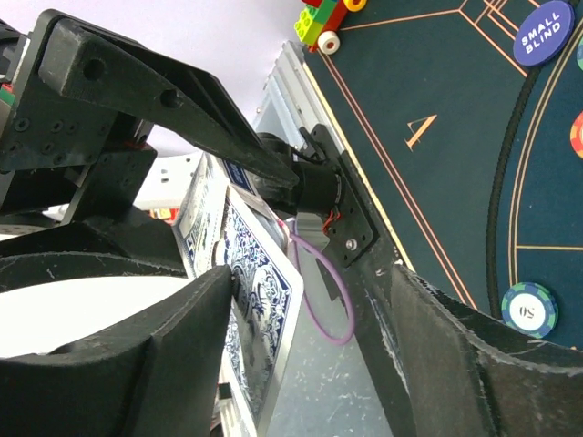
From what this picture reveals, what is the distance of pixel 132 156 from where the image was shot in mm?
207

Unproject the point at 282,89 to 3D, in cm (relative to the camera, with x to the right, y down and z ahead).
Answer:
(-1.3, -21.2, 65.7)

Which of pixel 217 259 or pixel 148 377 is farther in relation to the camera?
pixel 217 259

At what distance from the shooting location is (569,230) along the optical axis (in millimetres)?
267

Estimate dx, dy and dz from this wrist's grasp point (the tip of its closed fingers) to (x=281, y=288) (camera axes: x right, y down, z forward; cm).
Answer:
(-1.0, -0.8, -3.5)

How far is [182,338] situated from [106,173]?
0.139 meters

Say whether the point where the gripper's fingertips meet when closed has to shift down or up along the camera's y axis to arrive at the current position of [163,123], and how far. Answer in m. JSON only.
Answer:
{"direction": "up", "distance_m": 0.068}

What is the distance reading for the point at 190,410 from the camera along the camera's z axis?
0.089 meters

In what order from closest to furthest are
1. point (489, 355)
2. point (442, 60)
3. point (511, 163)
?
point (489, 355) < point (511, 163) < point (442, 60)

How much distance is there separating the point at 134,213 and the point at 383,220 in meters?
0.281

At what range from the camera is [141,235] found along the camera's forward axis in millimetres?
218

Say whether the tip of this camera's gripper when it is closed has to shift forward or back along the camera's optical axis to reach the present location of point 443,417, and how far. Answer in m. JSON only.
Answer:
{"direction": "back", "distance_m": 0.065}

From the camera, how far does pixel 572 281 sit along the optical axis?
0.865ft

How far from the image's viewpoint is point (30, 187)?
0.173 metres

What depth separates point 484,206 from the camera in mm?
328

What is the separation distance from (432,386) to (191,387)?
56 mm

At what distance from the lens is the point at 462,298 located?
0.343 meters

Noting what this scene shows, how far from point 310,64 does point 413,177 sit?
11.16 inches

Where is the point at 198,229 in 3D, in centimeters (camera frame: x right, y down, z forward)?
(-4.5, 0.6, 19.5)

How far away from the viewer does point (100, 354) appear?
0.217ft

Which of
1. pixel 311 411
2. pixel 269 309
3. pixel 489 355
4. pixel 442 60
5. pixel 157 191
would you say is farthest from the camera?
pixel 311 411

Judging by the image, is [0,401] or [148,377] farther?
[148,377]

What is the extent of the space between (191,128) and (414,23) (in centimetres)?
34.0

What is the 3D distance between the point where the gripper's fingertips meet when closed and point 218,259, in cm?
4.1

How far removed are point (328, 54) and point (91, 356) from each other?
1.822 ft

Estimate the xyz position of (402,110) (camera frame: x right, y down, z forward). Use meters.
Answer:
(0.120, -0.116, 0.422)

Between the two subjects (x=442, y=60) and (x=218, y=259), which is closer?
(x=218, y=259)
